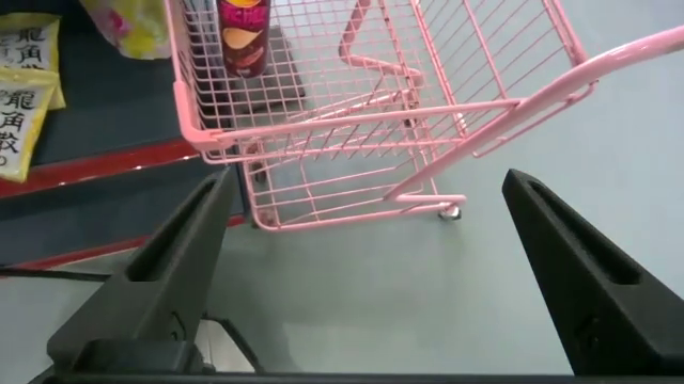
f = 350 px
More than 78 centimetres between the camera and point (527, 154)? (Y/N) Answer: Y
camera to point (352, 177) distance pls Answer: Its depth is about 111.7 centimetres.
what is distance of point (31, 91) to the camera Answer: Close to 56.7 centimetres.
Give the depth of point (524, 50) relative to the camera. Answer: The depth is 137.6 centimetres.
